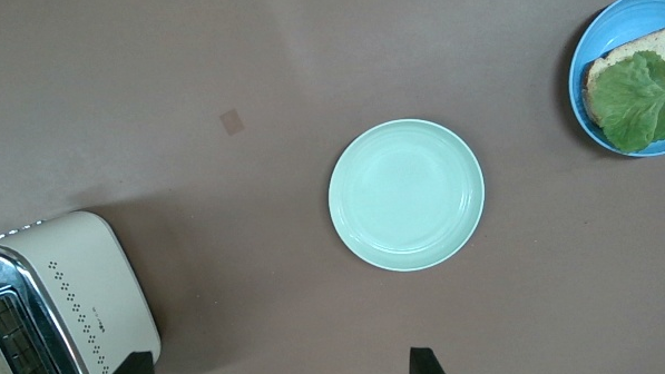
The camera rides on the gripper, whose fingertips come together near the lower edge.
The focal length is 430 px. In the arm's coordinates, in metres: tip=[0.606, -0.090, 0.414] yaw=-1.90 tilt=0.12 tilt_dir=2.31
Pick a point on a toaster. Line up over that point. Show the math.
Toaster: at (49, 288)
Going straight down, the gripper lands at: (322, 180)
Gap right in the image ≈ -0.278 m
Gap up in the image ≈ -0.082 m
Image right, in the arm's axes = (cos(yaw), sin(yaw)) = (cos(-1.90), sin(-1.90)) = (-0.323, -0.946)
Image up, in the arm's axes = (-sin(yaw), cos(yaw)) = (0.946, -0.323)
Move = gap right · image right + gap up · image up = -0.278 · (-0.323, -0.946) + (-0.082) · (0.946, -0.323) = (0.012, 0.289) m
Target = tip + move = (0.606, -0.090) + (0.012, 0.289) = (0.618, 0.199) m
Distance to move = √(0.012² + 0.289²) = 0.289 m
Already lined up (within 0.02 m)? 0.289 ≥ 0.02, so no
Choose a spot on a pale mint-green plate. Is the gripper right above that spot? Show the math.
Pale mint-green plate: at (406, 190)
Going straight down, the gripper lands at: (322, 180)
Gap right in the image ≈ 0.109 m
Gap up in the image ≈ -0.013 m
Image right, in the arm's axes = (cos(yaw), sin(yaw)) = (cos(-1.90), sin(-1.90)) = (-0.323, -0.946)
Image up, in the arm's axes = (-sin(yaw), cos(yaw)) = (0.946, -0.323)
Move = gap right · image right + gap up · image up = 0.109 · (-0.323, -0.946) + (-0.013) · (0.946, -0.323) = (-0.048, -0.099) m
Target = tip + move = (0.606, -0.090) + (-0.048, -0.099) = (0.558, -0.189) m
Distance to move = √((-0.048)² + (-0.099)²) = 0.110 m
Lined up (within 0.02 m)? 0.110 ≥ 0.02, so no
